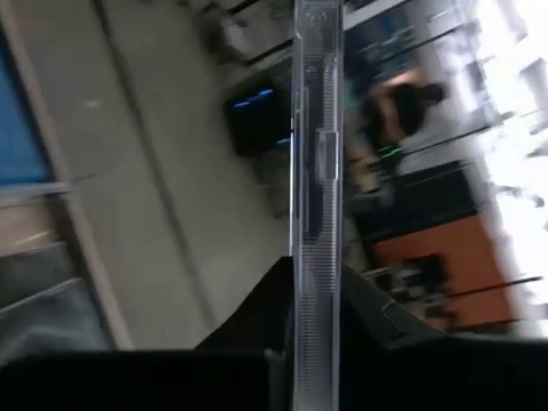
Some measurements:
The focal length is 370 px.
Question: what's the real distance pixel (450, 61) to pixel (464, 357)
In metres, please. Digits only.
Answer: 4.03

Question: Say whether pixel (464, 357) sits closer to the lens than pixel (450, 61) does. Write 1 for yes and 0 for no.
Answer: 1

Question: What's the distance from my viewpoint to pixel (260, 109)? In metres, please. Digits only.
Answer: 2.85

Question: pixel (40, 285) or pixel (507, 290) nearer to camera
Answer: pixel (40, 285)

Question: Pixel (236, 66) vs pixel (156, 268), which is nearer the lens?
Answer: pixel (156, 268)

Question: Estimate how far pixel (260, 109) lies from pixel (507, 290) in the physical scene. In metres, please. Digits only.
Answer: 2.71

